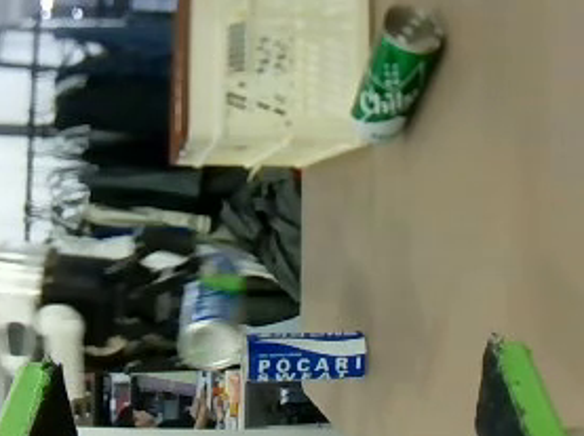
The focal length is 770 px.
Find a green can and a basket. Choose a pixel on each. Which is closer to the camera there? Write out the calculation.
Green can: pixel (407, 49), depth: about 60.8 cm
Basket: pixel (273, 17), depth: about 81.0 cm
Comparison: 60.8 < 81.0
Answer: green can
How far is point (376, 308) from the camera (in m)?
0.79
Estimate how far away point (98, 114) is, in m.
2.01
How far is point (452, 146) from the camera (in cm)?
59.8
